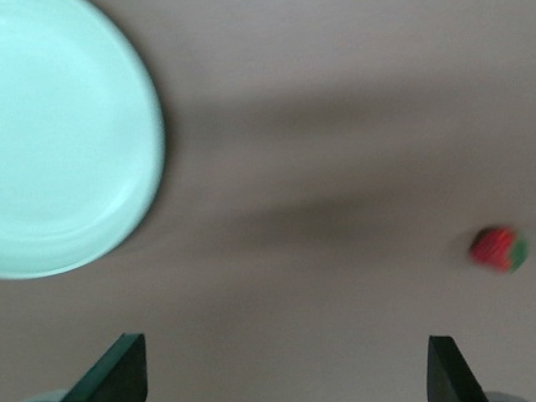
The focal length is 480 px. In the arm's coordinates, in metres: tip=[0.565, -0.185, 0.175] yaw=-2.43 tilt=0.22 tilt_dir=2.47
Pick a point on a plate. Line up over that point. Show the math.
Plate: pixel (42, 140)
Where the gripper would land: (292, 178)
Error right in the picture: about -0.166 m
Error up in the picture: about 0.033 m
Picture right, in the arm's axes = (cos(yaw), sin(yaw)) = (cos(-2.43), sin(-2.43)) = (-0.757, -0.653)
Picture up, in the arm's axes = (-sin(yaw), cos(yaw)) = (0.653, -0.757)
Move = error right * picture right + error up * picture up = -0.166 * (-0.757, -0.653) + 0.033 * (0.653, -0.757) = (0.147, 0.083) m
Goal = tip + move = (0.565, -0.185) + (0.147, 0.083) = (0.712, -0.102) m
Distance to move = sqrt(0.147^2 + 0.083^2) = 0.169 m
Lined up before the move (within 0.02 m)? 0.169 >= 0.02, so no
